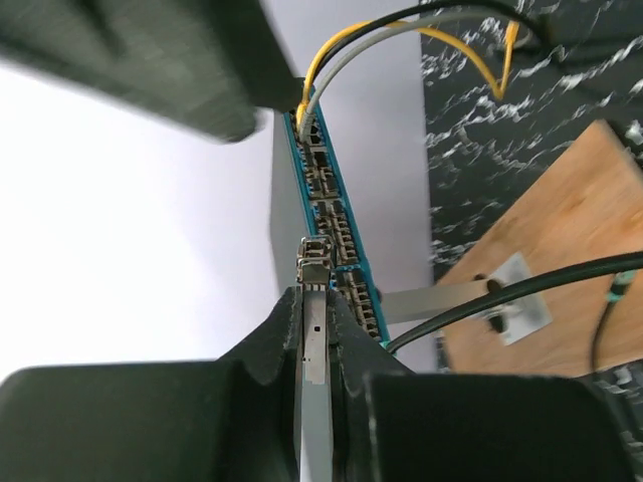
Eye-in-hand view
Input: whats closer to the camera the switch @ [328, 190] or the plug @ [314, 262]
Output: plug
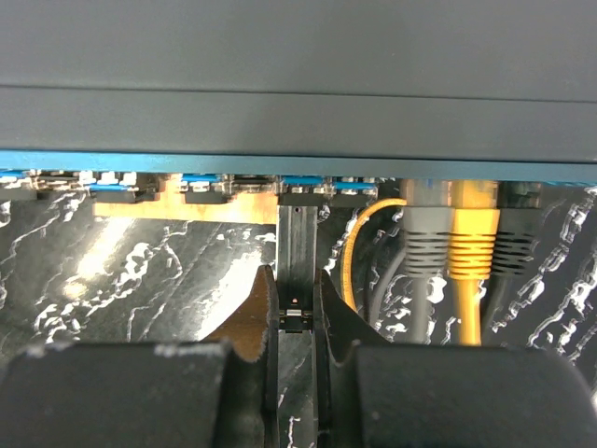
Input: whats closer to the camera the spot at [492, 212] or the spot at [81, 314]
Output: spot at [492, 212]
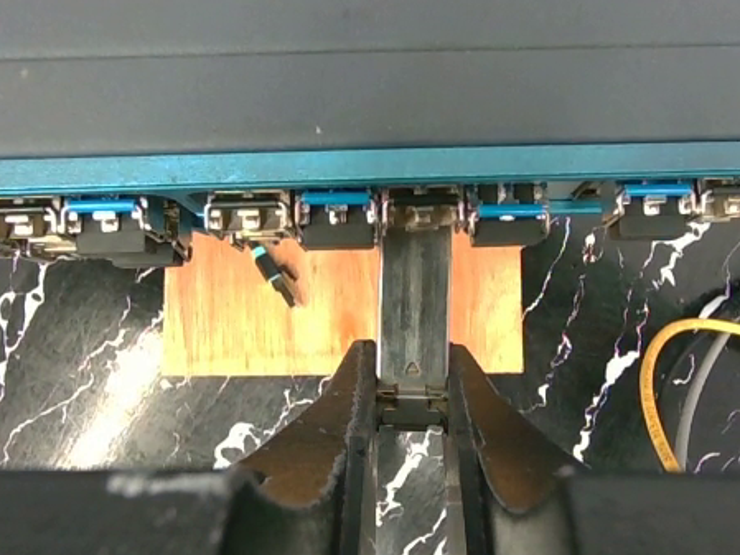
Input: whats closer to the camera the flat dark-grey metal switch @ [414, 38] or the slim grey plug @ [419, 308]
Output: flat dark-grey metal switch
